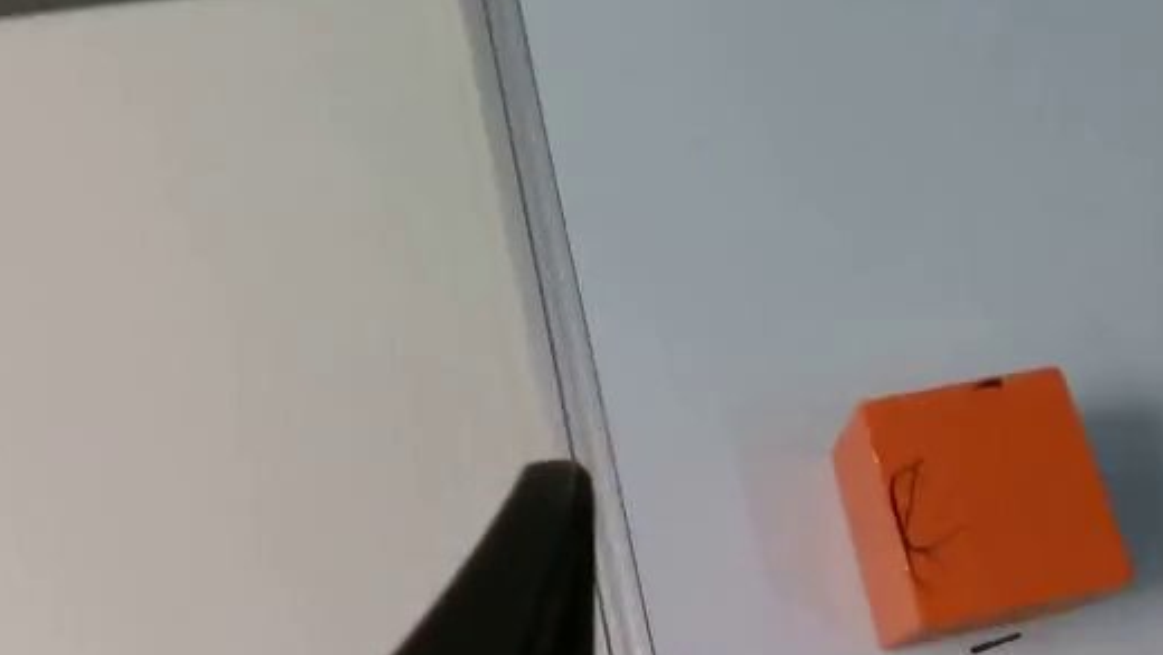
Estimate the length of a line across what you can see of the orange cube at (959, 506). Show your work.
Real size ≈ 6.6 cm
Opposite edges: (850, 534), (1100, 471)
Apparent size = √((1100 - 850)² + (534 - 471)²) = 258 px
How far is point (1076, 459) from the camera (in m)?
0.324
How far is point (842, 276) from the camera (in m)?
0.403
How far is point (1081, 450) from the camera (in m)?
0.325
